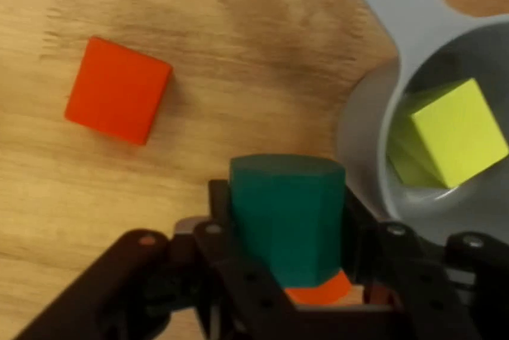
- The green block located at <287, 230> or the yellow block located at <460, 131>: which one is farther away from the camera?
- In terms of distance to the camera, between the green block located at <287, 230> and the yellow block located at <460, 131> the larger belongs to the yellow block.
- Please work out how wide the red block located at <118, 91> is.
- The red block located at <118, 91> is roughly 3.2 cm across.
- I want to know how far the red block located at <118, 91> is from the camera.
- The camera is separated from the red block located at <118, 91> by 16.3 cm.
